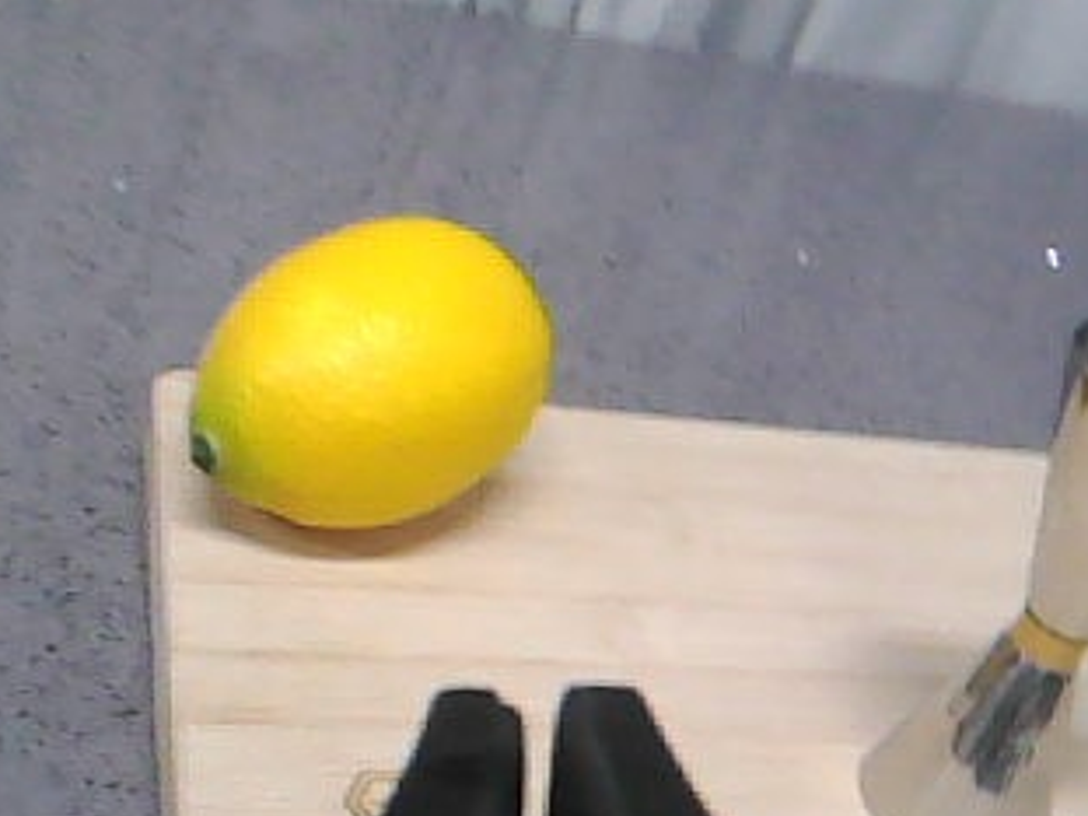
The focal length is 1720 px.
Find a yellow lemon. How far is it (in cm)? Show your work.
Position in the image: (376, 372)
Edge pixels: (197, 372), (547, 372)
Size in pixels = 547 − 197 = 350 px
True size ≈ 7.6 cm
Depth = focal length × true size / size in pixels = 1720 × 7.6 / 350 = 37.3 cm
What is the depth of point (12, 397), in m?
0.427
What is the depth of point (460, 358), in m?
0.365
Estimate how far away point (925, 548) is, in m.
0.458
